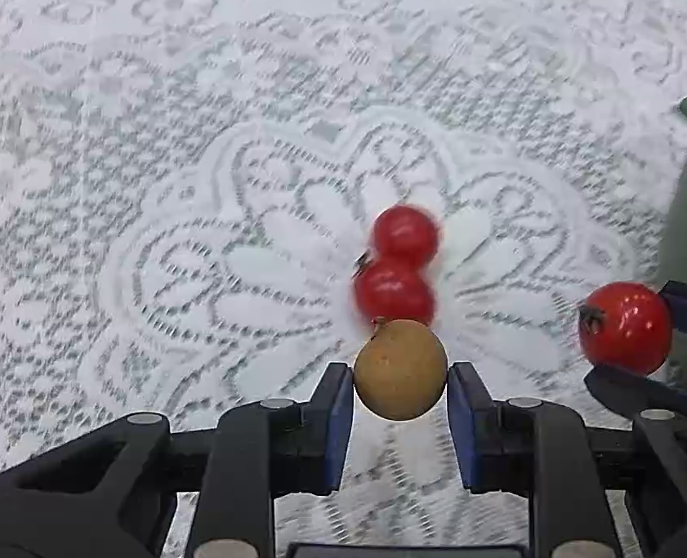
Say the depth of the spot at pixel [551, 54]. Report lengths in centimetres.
39.4 cm.
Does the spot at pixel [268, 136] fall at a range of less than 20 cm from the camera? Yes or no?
no
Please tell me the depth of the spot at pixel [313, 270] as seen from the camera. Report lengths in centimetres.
Estimated at 26.3 cm.
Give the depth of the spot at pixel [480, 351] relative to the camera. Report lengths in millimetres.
Somewhere near 249 mm.
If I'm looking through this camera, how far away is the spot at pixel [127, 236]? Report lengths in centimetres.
Estimated at 26.1 cm.
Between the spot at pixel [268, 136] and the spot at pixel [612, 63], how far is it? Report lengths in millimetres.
My estimate is 272 mm.
